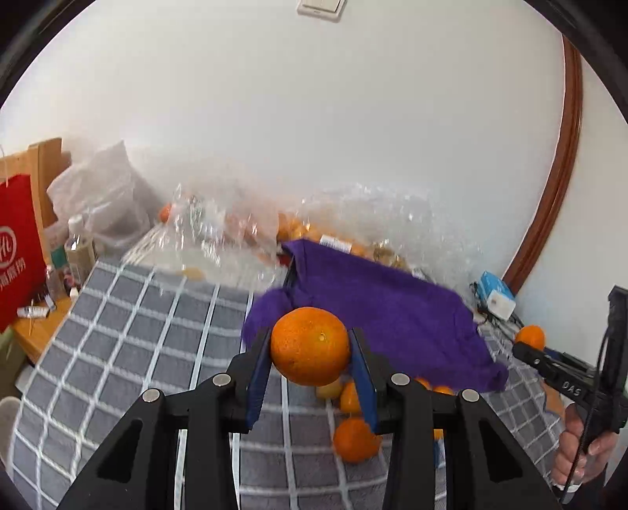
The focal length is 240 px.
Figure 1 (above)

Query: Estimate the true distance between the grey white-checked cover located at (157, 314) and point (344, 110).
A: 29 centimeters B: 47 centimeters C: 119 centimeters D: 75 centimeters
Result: B
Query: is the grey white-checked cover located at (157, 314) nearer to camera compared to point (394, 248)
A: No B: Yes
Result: B
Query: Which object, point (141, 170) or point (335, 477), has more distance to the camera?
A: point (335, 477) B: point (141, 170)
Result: B
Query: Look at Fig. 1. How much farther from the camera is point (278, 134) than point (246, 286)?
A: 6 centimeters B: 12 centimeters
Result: B
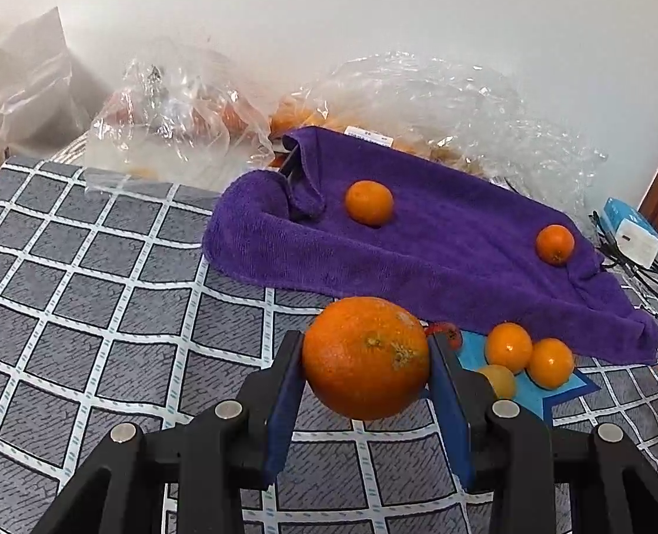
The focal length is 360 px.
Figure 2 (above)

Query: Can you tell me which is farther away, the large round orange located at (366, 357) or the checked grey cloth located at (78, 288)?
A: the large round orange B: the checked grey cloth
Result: B
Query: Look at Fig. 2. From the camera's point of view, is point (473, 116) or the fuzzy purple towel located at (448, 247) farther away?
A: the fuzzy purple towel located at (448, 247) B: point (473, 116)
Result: B
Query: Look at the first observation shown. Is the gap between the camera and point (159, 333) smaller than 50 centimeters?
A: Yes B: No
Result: A
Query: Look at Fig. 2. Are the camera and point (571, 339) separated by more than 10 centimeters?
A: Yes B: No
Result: A
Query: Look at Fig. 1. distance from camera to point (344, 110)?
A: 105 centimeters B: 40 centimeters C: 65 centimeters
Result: B
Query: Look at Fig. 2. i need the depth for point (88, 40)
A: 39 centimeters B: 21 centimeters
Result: A
